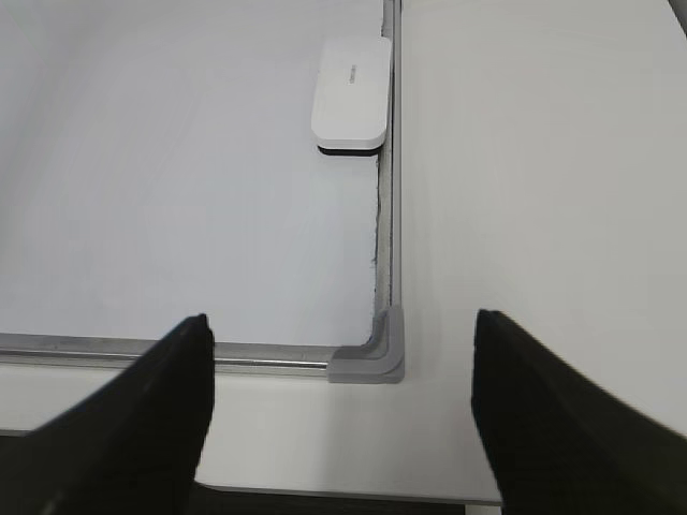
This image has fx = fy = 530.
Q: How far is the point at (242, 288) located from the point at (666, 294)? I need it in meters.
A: 0.298 m
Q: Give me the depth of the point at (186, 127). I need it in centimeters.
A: 48.0 cm
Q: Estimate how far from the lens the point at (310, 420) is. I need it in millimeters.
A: 329 mm
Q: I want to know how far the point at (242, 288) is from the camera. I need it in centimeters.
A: 38.0 cm
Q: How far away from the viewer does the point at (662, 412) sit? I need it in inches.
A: 12.7 in
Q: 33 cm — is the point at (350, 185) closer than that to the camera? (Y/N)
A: N
